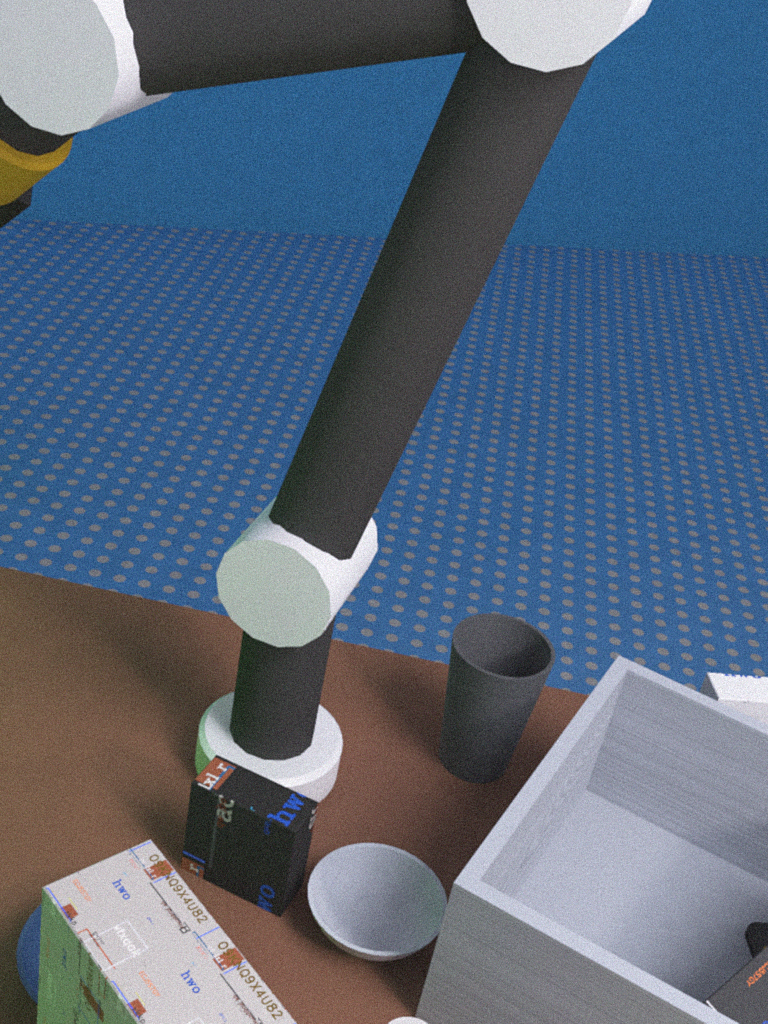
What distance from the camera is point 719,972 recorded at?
2.741 feet

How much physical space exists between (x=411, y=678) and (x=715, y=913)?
0.295 metres

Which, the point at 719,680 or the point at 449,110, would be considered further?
the point at 719,680

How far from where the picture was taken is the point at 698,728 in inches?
34.95

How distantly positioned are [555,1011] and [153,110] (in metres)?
3.655

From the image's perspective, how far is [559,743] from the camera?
32.26 inches

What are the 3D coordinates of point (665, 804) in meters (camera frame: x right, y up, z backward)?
(0.203, -0.211, -0.928)

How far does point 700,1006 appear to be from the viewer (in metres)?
0.665

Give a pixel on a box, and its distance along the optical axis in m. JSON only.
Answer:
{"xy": [248, 834], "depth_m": 0.794}

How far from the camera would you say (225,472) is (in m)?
2.954

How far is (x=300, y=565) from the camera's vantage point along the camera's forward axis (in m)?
0.779

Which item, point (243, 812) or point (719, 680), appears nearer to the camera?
point (243, 812)

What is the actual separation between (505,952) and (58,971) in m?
0.253

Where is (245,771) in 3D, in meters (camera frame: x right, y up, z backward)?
(-0.087, -0.163, -0.810)

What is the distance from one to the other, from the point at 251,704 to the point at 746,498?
102.98 inches

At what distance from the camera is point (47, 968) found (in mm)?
588

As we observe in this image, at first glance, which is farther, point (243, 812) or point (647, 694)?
point (647, 694)

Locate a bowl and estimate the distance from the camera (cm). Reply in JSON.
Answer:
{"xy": [376, 901], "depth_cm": 83.6}

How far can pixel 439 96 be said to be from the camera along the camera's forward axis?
4.183 meters
